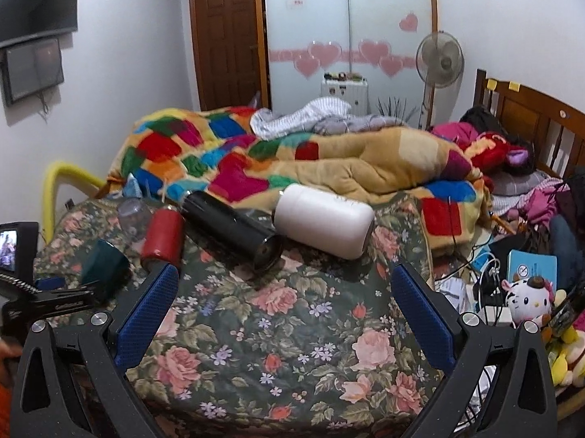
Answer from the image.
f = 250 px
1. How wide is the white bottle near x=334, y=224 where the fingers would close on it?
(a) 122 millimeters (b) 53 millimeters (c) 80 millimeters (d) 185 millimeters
c
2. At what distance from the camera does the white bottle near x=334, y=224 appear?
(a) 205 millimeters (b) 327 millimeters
b
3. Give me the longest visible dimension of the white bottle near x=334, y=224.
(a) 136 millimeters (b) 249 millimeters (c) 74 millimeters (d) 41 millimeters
a
